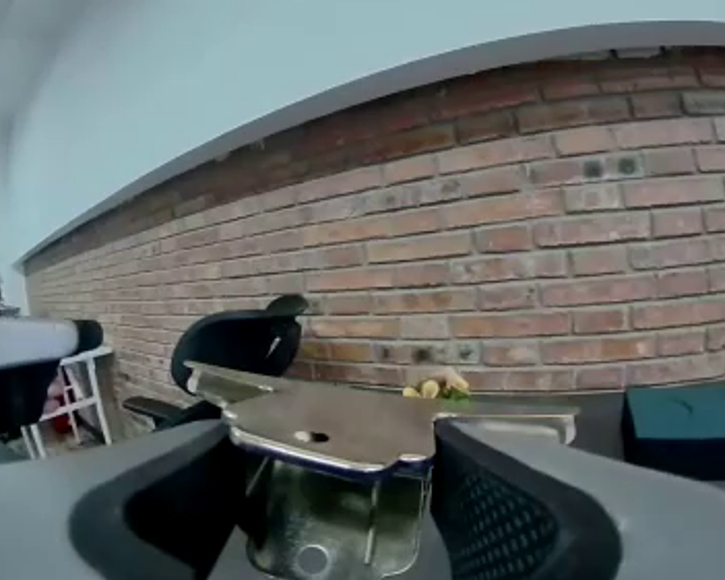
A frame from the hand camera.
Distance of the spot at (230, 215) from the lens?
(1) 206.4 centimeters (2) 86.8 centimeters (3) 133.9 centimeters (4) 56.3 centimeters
2
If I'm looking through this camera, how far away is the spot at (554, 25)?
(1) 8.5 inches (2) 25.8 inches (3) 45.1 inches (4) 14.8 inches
4
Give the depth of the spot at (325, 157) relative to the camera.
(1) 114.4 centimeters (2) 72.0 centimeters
2
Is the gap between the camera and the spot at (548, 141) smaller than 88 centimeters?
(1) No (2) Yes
2
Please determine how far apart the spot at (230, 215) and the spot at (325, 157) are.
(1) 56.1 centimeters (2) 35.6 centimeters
2
